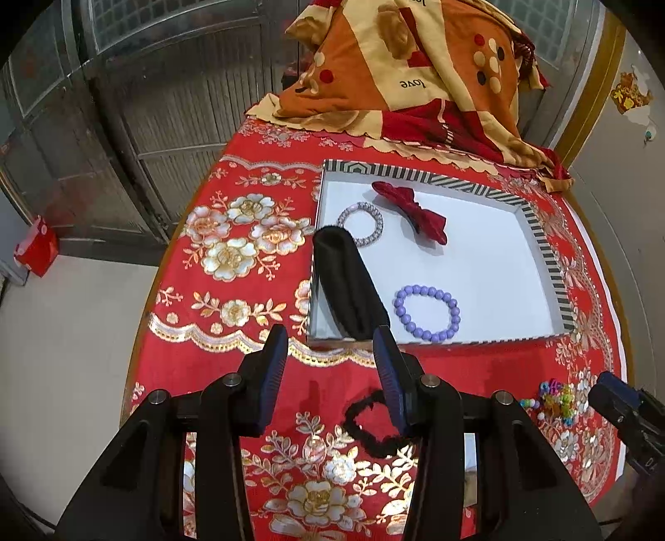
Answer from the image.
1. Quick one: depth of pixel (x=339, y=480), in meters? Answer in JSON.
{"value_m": 0.165}
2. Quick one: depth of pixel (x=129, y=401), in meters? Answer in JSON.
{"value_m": 0.169}
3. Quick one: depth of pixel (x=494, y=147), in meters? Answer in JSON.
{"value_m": 0.413}
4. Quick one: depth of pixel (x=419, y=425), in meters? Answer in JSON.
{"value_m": 0.063}
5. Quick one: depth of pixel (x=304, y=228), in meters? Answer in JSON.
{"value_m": 0.295}
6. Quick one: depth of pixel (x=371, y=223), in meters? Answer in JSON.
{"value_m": 0.300}
